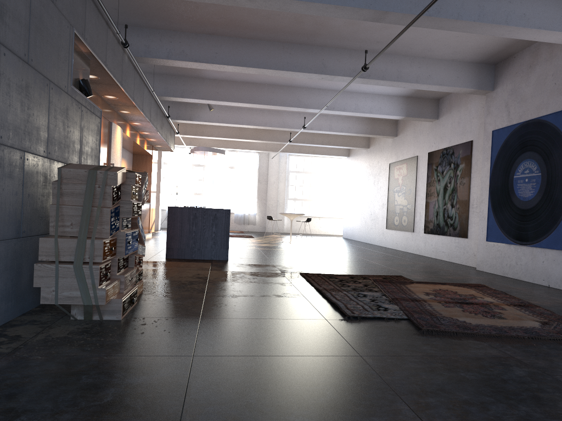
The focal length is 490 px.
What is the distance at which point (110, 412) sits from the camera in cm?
219

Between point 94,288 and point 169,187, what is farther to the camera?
point 169,187

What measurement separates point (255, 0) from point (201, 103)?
8.52 m

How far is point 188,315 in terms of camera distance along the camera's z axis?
4250 millimetres

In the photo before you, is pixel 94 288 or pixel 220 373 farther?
pixel 94 288

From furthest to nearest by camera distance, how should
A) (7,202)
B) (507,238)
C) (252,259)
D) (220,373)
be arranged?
(252,259) → (507,238) → (7,202) → (220,373)

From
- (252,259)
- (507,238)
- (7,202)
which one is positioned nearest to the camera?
(7,202)

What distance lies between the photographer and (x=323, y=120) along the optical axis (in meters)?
14.7

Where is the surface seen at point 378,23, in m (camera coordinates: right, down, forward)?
(1.21, -3.09, 7.60)

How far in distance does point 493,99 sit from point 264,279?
583cm

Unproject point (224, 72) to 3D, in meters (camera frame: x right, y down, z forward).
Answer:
(-1.69, -3.27, 10.66)

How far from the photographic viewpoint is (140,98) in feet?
29.6

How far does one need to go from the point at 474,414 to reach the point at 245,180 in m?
20.9

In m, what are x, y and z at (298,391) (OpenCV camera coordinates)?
(-0.01, 0.90, 2.55)

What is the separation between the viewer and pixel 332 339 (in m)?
3.68

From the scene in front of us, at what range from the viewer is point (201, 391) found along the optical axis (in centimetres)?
250

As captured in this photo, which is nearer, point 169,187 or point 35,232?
point 35,232

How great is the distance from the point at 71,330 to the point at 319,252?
8.81 meters

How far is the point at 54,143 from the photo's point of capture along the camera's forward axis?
455cm

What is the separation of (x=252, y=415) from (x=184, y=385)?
517mm

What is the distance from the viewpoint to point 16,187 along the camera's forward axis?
3.77 meters

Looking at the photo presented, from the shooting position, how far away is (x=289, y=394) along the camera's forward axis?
251cm

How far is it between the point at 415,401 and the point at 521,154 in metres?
6.94
